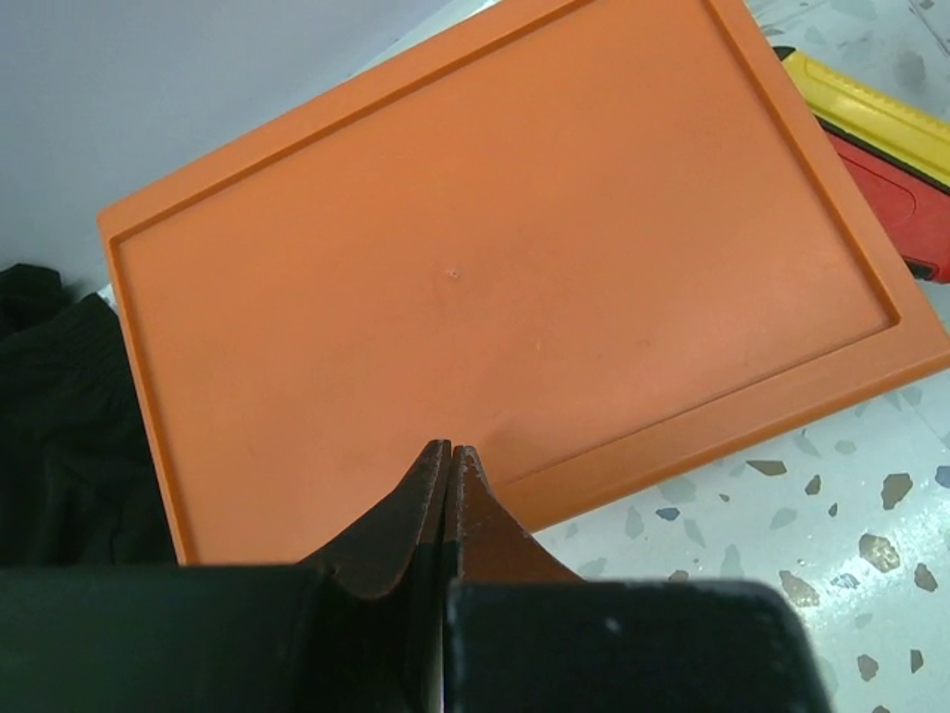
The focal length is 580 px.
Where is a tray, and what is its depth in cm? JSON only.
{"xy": [572, 244], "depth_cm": 17.5}
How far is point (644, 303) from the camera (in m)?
0.168
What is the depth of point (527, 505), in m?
0.163
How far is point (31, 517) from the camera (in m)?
0.314
